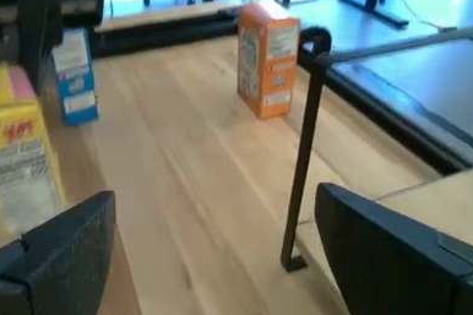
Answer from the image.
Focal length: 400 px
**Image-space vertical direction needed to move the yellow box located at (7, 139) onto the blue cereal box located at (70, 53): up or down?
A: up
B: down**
A

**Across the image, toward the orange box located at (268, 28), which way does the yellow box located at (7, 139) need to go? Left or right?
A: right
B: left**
A

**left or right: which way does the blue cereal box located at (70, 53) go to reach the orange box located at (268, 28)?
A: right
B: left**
A

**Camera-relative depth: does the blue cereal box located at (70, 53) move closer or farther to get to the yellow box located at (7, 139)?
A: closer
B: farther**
A

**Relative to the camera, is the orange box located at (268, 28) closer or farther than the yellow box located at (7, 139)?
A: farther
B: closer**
A

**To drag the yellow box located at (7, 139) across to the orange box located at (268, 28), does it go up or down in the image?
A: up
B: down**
A

